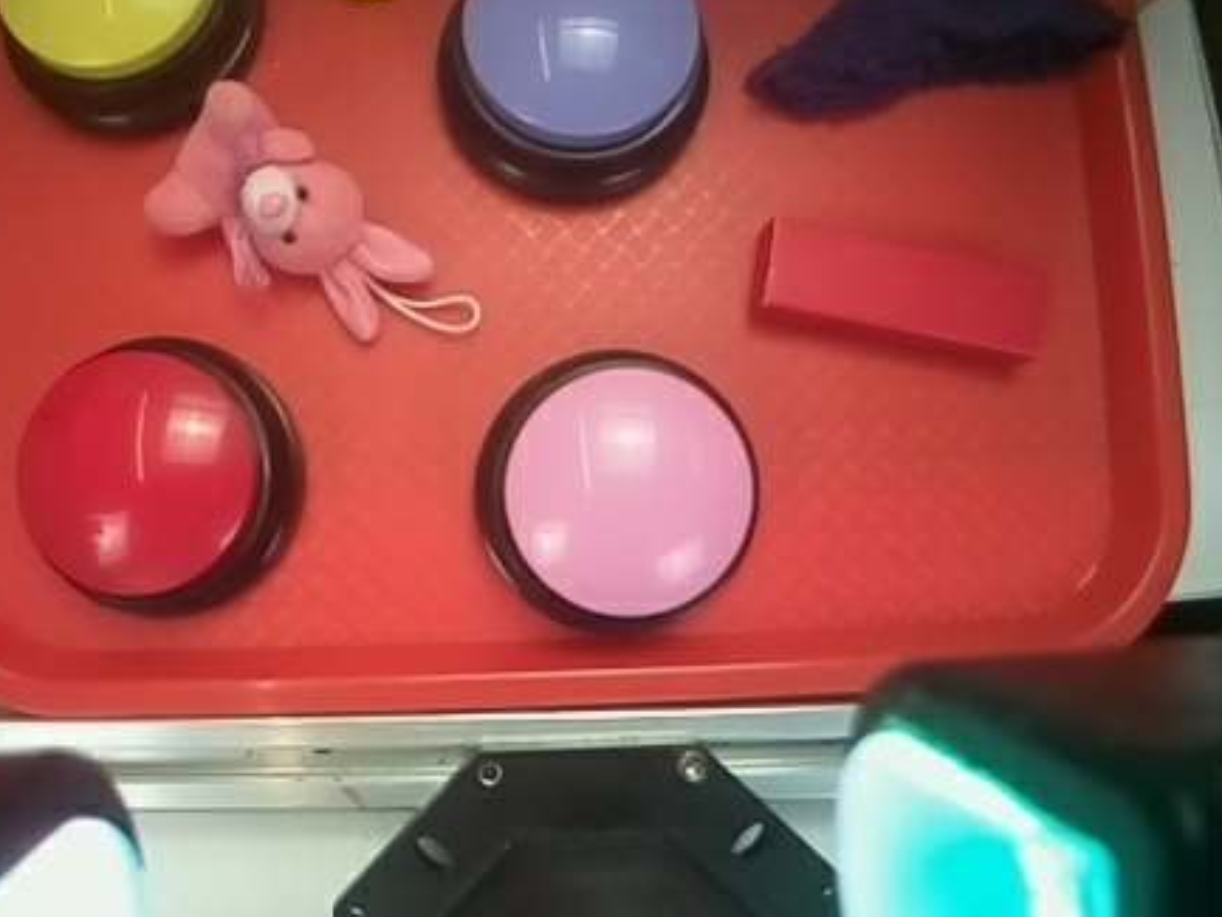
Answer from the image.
What's the z-distance of the red block from the camera (inches)? Format: JSON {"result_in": 11.7}
Point to the purple cloth. Format: JSON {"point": [941, 9]}
Point to a red button. Format: JSON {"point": [150, 472]}
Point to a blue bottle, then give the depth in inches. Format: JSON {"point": null, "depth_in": null}
